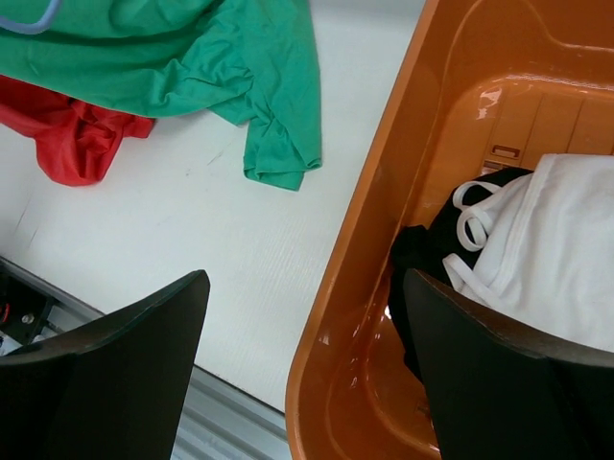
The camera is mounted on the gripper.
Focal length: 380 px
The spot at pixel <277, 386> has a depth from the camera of 38.5 cm.
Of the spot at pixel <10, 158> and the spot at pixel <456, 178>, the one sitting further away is the spot at pixel <10, 158>.
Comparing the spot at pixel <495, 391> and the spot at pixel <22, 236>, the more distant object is the spot at pixel <22, 236>.
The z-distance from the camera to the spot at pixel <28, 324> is 49.1 cm.
